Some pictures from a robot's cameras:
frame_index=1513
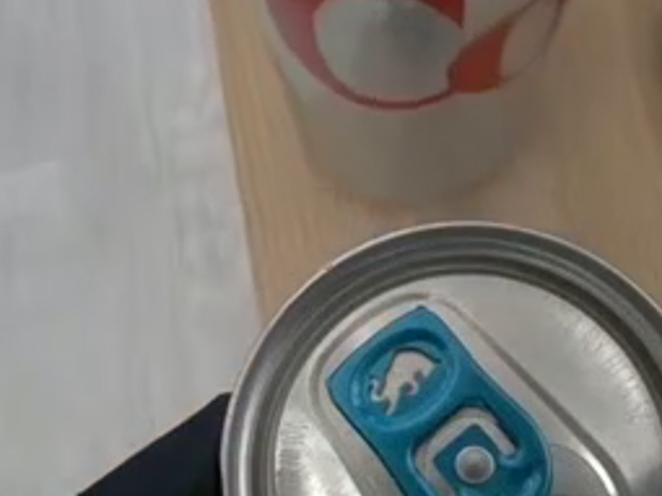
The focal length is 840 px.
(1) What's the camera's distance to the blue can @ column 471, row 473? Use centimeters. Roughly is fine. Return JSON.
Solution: {"answer_cm": 8}
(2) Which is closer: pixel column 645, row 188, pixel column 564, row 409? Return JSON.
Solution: {"answer": "pixel column 564, row 409"}
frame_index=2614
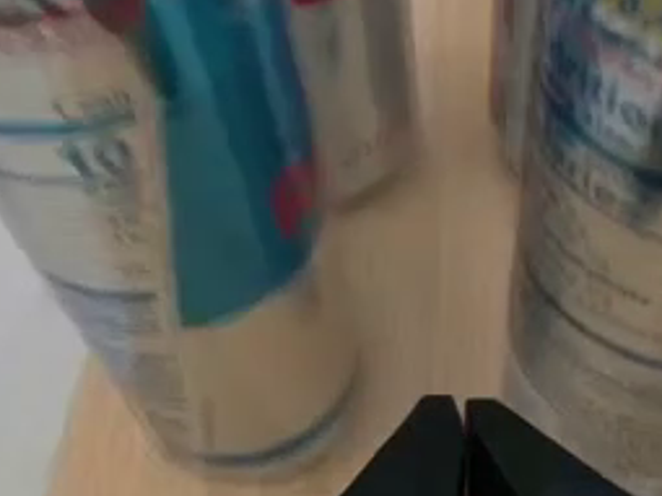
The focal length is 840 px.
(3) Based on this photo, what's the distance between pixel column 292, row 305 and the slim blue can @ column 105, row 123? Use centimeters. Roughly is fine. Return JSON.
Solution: {"answer_cm": 6}
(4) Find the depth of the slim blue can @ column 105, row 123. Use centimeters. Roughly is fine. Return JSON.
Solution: {"answer_cm": 11}
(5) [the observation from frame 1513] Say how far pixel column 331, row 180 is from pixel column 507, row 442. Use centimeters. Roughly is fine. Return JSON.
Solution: {"answer_cm": 15}
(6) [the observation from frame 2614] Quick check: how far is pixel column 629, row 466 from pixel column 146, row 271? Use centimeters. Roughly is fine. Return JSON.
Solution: {"answer_cm": 10}
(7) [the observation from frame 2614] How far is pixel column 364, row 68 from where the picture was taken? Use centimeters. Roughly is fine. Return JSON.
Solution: {"answer_cm": 22}
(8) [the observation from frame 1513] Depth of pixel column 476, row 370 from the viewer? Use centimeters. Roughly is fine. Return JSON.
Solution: {"answer_cm": 8}
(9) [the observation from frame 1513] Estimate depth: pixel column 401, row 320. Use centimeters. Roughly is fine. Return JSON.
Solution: {"answer_cm": 9}
